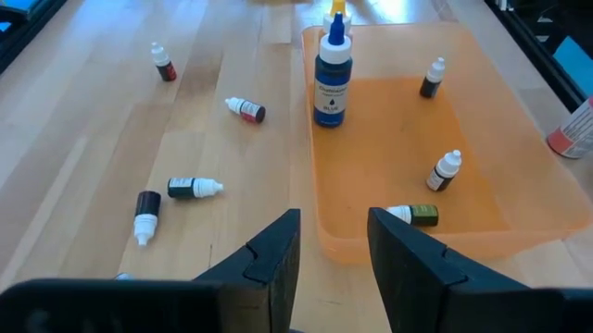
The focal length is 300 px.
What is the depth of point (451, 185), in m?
0.289
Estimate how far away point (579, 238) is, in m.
0.258
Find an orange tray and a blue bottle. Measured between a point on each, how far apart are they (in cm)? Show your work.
Orange tray: at (513, 203), depth ≈ 27.0 cm
Blue bottle: at (334, 59), depth ≈ 26.3 cm
Offset across the image ≈ 20.8 cm
Depth offset = 27.0 − 26.3 = 0.7 cm
Distance = √(offset across the image² + depth offset²) = √(20.8² + 0.7²) = 20.8 cm
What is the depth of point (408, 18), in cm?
47.1
